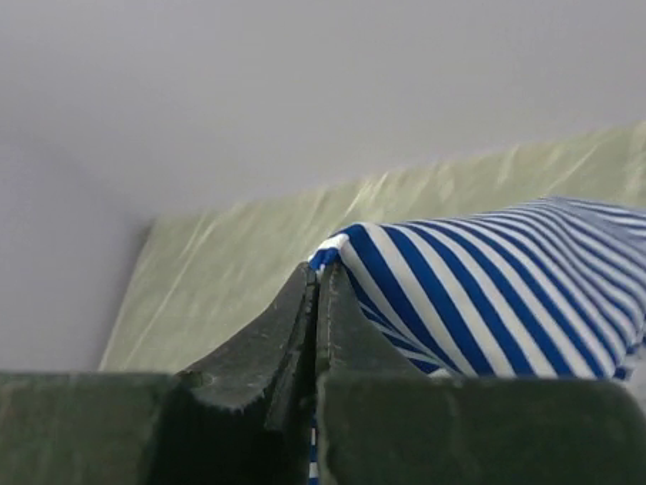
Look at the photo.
Is the spot at 554,106 nearer to the camera than the spot at 542,441, or the other way round?
spot at 542,441
Which is at a greater distance from the camera, the spot at 97,141 or the spot at 127,383?
spot at 97,141
Depth-wise, which is further back, the spot at 127,213 or the spot at 198,110?
spot at 127,213
